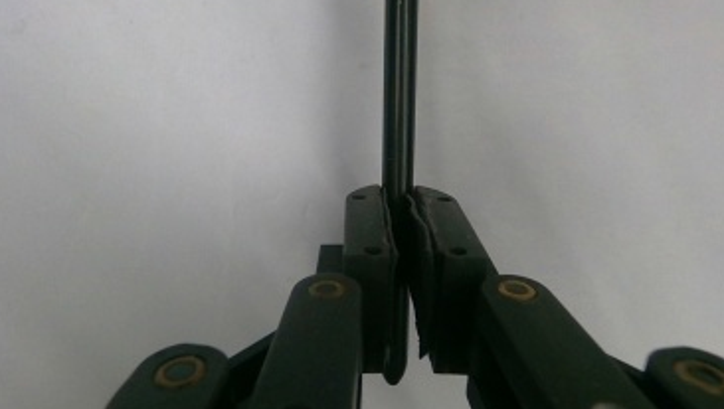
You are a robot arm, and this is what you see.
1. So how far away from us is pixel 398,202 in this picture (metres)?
0.10 m.
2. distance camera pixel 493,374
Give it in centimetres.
7 cm.
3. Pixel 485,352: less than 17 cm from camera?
Yes.
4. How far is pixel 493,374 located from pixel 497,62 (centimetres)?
9 cm.
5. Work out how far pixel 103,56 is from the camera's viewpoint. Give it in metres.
0.11 m.
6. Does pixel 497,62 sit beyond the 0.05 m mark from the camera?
Yes.
